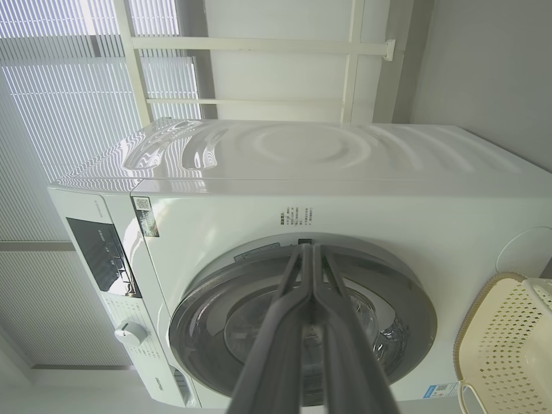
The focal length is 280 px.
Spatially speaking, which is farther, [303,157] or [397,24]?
[397,24]

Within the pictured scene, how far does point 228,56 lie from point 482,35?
3.269 ft

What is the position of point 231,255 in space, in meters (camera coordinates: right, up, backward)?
(-0.070, -0.074, -0.439)

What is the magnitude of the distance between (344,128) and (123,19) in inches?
41.54

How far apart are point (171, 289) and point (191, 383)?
30.7 cm

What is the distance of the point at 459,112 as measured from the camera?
0.80 m

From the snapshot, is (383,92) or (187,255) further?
(383,92)

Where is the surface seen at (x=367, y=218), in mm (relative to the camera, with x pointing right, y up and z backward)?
(136, -17, -417)

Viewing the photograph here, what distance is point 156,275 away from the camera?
0.48m

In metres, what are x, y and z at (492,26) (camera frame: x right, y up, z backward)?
(0.531, 0.449, -0.665)

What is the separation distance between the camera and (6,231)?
172.9 cm

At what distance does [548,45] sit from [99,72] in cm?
165.6

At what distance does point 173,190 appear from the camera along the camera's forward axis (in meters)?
0.41

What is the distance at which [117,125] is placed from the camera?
4.988 feet

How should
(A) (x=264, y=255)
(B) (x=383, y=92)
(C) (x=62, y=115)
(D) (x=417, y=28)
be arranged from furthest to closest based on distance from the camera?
(C) (x=62, y=115)
(B) (x=383, y=92)
(D) (x=417, y=28)
(A) (x=264, y=255)

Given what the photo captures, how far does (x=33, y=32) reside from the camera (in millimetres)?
1355

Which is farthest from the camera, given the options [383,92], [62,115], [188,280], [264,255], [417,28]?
[62,115]

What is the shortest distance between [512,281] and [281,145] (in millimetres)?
491

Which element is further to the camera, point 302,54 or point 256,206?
point 302,54

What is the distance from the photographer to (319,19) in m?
1.22

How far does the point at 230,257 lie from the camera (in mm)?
435

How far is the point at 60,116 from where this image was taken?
4.951 feet

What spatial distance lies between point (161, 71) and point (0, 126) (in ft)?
3.01
